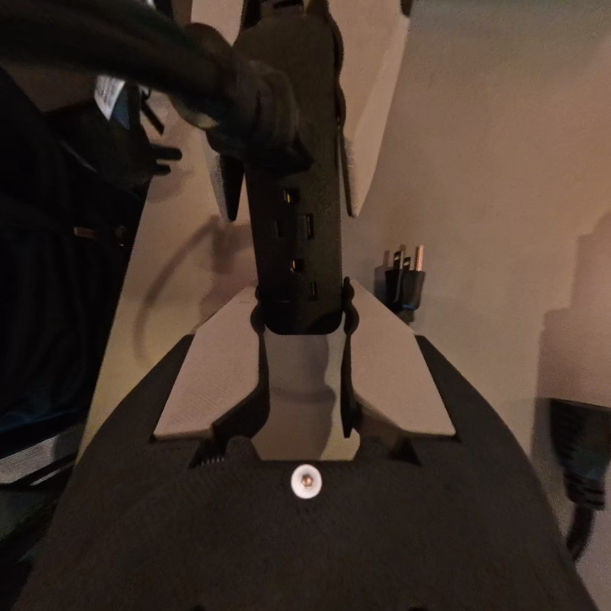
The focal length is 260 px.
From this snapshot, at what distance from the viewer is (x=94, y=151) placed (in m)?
0.36

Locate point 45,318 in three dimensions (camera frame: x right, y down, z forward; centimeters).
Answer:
(-24.9, 1.3, 24.5)

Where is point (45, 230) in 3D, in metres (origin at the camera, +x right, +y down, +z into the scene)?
(-0.242, -0.070, 0.238)

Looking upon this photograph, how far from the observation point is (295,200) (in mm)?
102

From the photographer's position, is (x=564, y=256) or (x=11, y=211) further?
(x=11, y=211)

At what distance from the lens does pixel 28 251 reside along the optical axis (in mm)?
230

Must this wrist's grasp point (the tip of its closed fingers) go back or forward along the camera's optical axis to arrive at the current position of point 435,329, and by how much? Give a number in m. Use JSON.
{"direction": "forward", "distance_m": 0.044}

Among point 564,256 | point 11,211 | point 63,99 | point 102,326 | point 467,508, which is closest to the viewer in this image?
point 467,508

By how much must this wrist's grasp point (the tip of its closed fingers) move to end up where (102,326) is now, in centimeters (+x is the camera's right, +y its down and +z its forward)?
(-23.2, 3.8, 14.1)

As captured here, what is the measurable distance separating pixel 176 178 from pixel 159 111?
3.97 inches

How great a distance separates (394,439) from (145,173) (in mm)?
206

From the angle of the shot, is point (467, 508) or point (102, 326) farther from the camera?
point (102, 326)

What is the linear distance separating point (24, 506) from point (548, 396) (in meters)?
0.48

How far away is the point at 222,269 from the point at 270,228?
12.3cm

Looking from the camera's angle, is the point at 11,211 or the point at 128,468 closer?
the point at 128,468

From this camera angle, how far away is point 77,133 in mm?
368

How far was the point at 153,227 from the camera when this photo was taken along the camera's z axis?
0.23 metres

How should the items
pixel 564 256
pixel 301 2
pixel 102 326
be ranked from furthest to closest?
pixel 102 326, pixel 564 256, pixel 301 2

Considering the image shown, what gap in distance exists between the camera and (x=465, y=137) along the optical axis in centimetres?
21.1

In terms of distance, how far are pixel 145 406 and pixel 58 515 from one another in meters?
0.02

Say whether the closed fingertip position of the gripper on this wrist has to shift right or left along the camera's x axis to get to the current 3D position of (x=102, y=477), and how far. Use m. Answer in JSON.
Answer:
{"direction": "left", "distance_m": 0.042}

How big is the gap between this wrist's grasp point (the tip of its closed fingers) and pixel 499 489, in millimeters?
120

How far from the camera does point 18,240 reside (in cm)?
22.5

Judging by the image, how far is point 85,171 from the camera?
0.29 metres

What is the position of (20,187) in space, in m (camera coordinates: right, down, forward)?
(-0.248, -0.102, 0.223)

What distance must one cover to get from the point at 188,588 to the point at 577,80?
0.37 m

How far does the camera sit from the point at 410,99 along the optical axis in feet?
0.72
